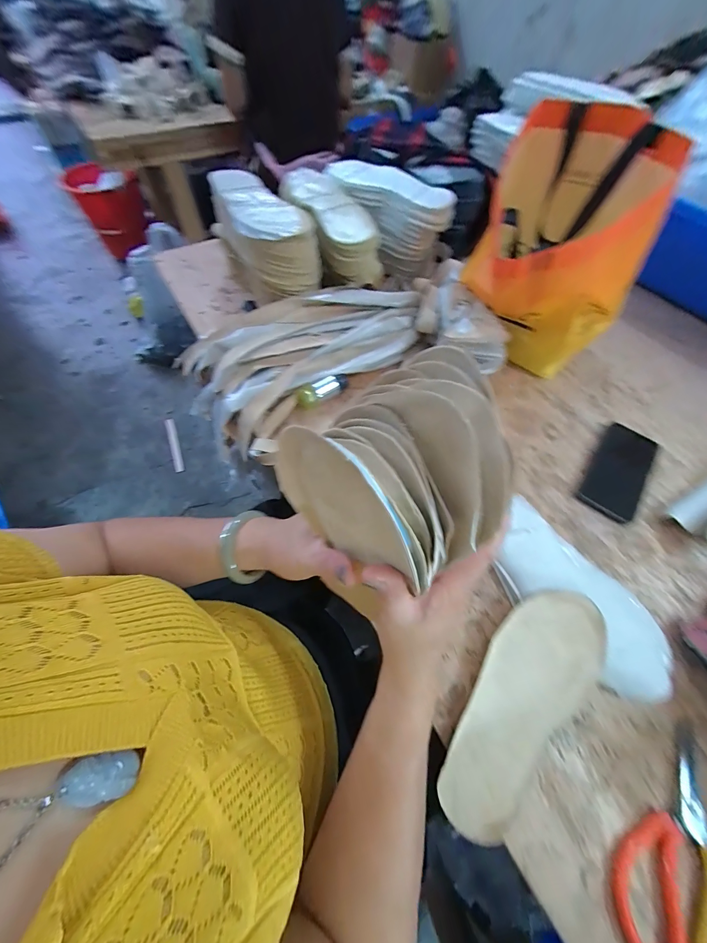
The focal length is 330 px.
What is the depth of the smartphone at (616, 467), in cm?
48.1
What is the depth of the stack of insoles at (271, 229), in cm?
56.3
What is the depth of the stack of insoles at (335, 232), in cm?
58.6
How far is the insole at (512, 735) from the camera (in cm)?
32.5
